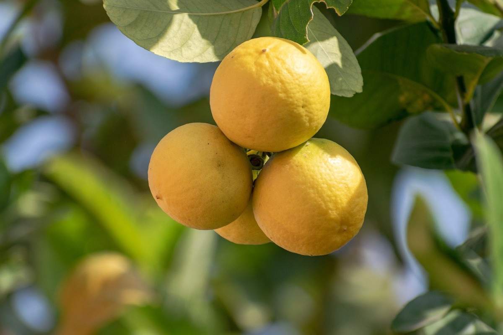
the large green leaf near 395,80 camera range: 62.7 centimeters
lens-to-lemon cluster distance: 48.9 centimeters
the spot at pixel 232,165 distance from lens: 51.0 centimeters
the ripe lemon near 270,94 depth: 48.4 centimeters
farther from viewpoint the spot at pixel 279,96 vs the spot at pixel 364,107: the spot at pixel 364,107
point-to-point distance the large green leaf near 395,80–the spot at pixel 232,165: 17.3 centimeters
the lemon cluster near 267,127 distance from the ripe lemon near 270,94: 1.8 centimeters
